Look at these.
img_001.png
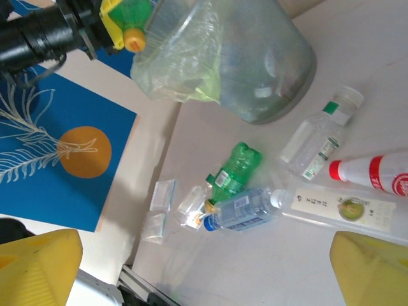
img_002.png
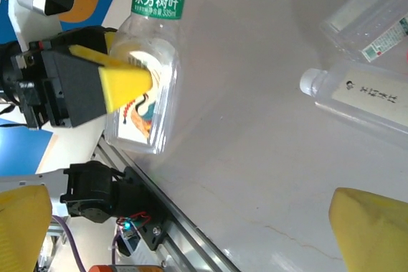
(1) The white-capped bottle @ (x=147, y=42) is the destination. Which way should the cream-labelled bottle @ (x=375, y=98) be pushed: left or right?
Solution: Left
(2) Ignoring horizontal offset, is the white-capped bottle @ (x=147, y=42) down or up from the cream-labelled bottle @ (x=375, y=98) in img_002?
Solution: Up
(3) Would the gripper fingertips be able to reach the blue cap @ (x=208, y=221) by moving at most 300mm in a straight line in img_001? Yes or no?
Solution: No
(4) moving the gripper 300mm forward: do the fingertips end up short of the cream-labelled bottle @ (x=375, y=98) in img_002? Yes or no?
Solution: No
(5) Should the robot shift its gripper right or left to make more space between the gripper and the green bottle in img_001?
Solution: Left
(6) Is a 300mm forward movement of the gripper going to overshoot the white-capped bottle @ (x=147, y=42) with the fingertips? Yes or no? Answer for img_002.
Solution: Yes
